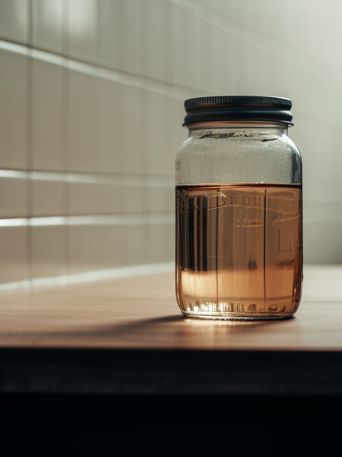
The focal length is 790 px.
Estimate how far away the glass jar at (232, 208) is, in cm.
68.4
